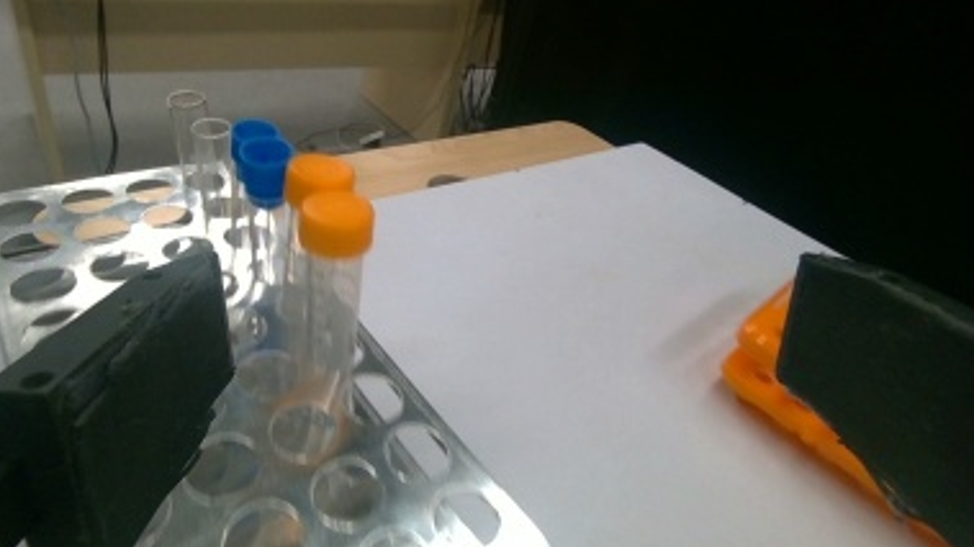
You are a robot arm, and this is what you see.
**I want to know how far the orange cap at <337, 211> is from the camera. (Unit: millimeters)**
around 153mm

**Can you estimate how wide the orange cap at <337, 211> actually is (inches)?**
around 0.7in

